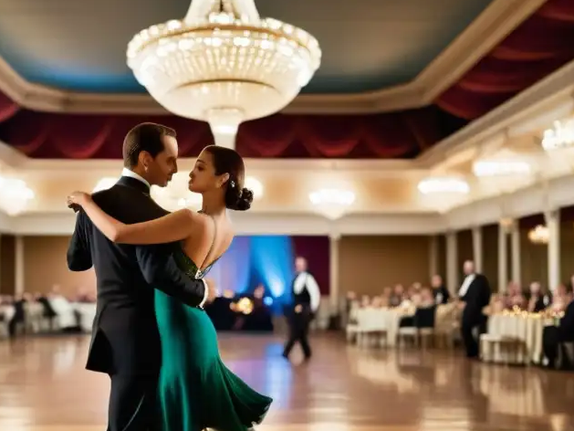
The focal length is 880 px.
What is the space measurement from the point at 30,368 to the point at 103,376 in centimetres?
157

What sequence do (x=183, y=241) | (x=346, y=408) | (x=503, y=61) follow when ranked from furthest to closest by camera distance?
(x=503, y=61)
(x=346, y=408)
(x=183, y=241)

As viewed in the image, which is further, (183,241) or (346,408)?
(346,408)

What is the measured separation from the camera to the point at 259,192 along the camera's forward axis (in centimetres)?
1828

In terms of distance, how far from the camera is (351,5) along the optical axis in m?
13.4

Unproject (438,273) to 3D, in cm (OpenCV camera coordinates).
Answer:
(413, 159, 2443)

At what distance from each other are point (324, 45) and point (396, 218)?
8163 mm

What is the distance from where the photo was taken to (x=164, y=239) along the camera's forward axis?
2869 mm

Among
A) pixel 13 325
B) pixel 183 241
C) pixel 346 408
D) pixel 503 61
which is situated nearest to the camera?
pixel 183 241

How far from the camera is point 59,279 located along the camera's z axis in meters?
23.7

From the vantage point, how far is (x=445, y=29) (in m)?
15.0

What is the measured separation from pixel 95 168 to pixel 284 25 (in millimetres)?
14659

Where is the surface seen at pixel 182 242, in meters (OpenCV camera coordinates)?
(-0.36, 0.09, 3.01)

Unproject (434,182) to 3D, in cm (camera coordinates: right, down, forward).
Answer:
(268, -60, 1634)

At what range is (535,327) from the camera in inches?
470

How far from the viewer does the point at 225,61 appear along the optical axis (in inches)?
317

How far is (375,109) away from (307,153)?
2095 mm

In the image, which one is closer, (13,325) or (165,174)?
(165,174)

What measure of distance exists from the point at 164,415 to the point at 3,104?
16.7m

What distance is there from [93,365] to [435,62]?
1521 cm

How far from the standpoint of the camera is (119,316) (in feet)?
9.60

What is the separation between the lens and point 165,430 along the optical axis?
296 centimetres

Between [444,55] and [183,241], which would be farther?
[444,55]
